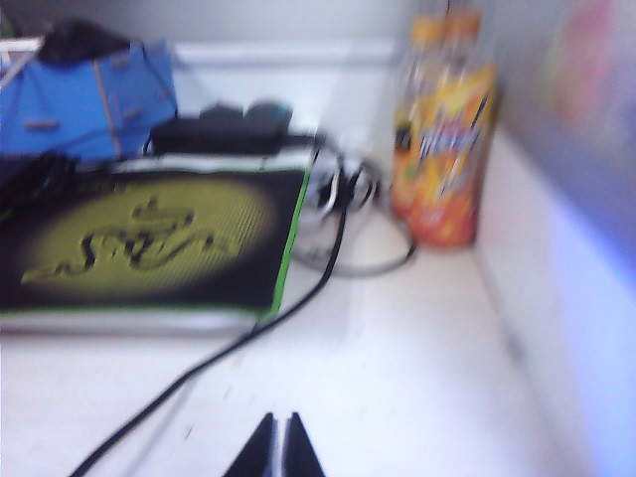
Seen from the camera, which is farther off, the spot at pixel (181, 298) or the spot at pixel (170, 190)?
Answer:
spot at pixel (170, 190)
Let me know the depth of the spot at pixel (24, 159). (Unit: cm)
Answer:
48.1
How far is the spot at pixel (410, 219) beyond the spot at pixel (156, 436) as seen from the camera? (Unit: cm)
Answer:
18.7
I'd like the distance from the camera to the spot at pixel (512, 327). (Unit: cm)
Answer:
35.2
Please give distance of the spot at pixel (181, 298) from the spot at pixel (410, 219). (Unit: cm)
Answer:
25.9
what is distance between the spot at pixel (170, 190) and the spot at pixel (512, 327)
(Unit: cm)
Answer:
34.3
Distance of the spot at pixel (11, 370) relative to the spot at pixel (24, 159)? (Unit: cm)
Answer:
24.3
